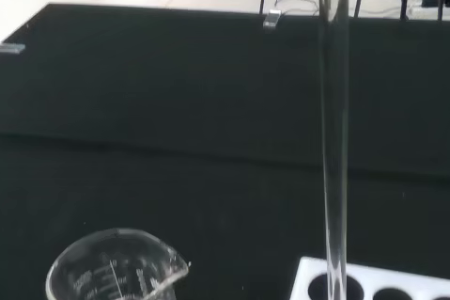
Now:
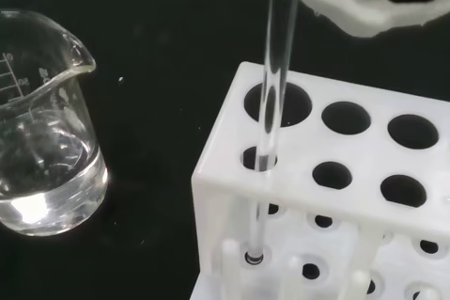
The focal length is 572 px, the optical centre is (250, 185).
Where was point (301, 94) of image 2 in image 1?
[353, 283]
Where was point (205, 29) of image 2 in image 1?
[255, 215]
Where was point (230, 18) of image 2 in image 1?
[275, 204]
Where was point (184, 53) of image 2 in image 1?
[240, 236]
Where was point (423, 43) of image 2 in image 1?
[442, 217]
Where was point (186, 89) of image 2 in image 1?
[245, 269]
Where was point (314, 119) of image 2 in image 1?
out of view
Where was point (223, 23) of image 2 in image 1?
[270, 209]
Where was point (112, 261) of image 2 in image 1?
out of view
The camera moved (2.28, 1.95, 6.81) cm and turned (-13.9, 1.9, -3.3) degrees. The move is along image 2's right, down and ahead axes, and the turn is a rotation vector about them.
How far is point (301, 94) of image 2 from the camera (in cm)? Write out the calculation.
In image 1: (353, 283)
Lens distortion: small
With the camera's turn undone = (353, 283) rotated by (13.9, -1.9, 3.3) degrees = (331, 148)
Disparity in y = 148 - 94 = 54 px
Pixels from centre = 148 - 185 = -37 px
Depth = (focal length × move down - pixels from centre × move ahead) / disparity = (572 × 1.95 - (-37) × 6.81) / 54 = (1115.4 - (-251.97)) / 54 = 1367.37 / 54 = 25.3 cm
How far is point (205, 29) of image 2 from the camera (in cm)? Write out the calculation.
In image 1: (255, 215)
Lens distortion: small
With the camera's turn undone = (255, 215) rotated by (13.9, -1.9, 3.3) degrees = (238, 75)
Disparity in y = 75 - 29 = 46 px
Pixels from centre = 75 - 185 = -110 px
Depth = (focal length × move down - pixels from centre × move ahead) / disparity = (572 × 1.95 - (-110) × 6.81) / 46 = (1115.4 - (-749.1)) / 46 = 1864.5 / 46 = 40.5 cm
